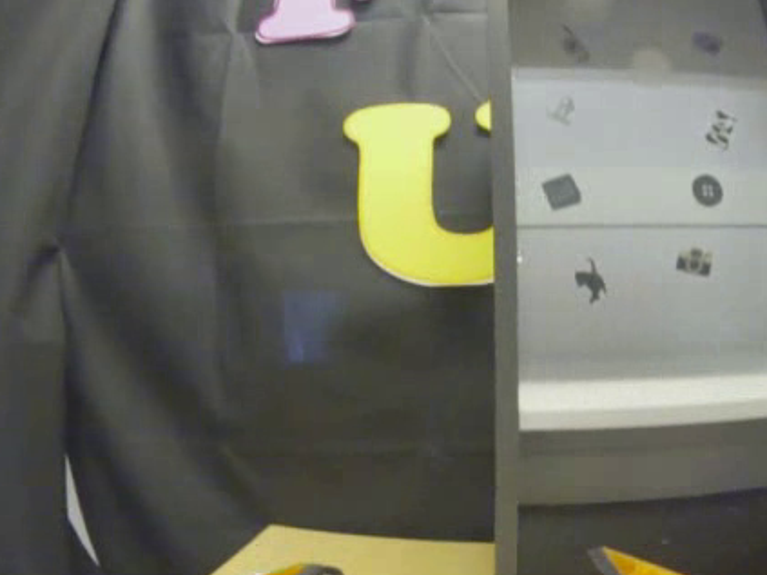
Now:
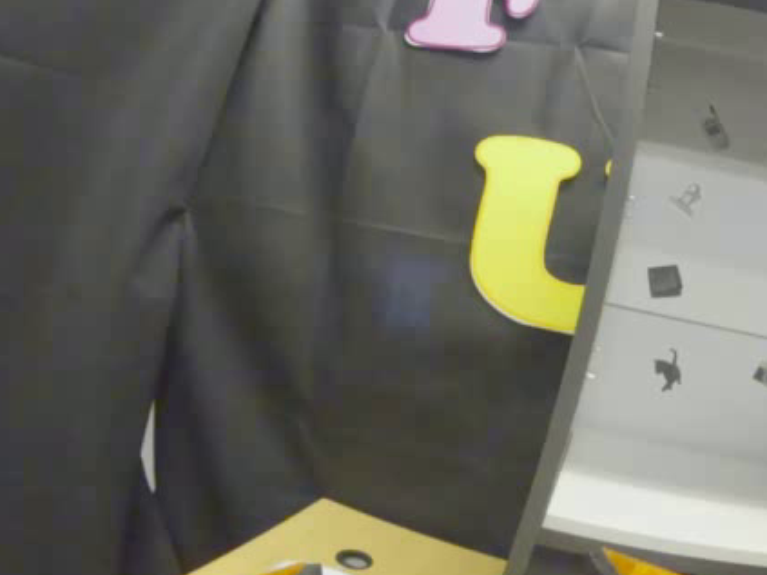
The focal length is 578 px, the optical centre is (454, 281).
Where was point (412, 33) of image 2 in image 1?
[262, 31]
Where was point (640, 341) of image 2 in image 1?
[556, 257]
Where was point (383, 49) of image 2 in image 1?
[235, 52]
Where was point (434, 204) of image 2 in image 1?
[312, 187]
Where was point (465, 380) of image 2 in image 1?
[384, 358]
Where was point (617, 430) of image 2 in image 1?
[559, 351]
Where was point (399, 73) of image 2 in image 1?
[255, 71]
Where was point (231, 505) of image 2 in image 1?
[175, 555]
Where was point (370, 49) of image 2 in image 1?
[223, 54]
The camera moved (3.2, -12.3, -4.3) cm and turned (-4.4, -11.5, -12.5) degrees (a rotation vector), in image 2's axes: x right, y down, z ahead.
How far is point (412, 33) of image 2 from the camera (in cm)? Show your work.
Same point in image 1: (262, 31)
Lens distortion: too large to triangulate
Depth ≈ 100.6 cm
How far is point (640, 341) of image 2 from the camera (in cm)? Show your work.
Same point in image 1: (556, 257)
Lens distortion: too large to triangulate
Depth ≈ 68.3 cm
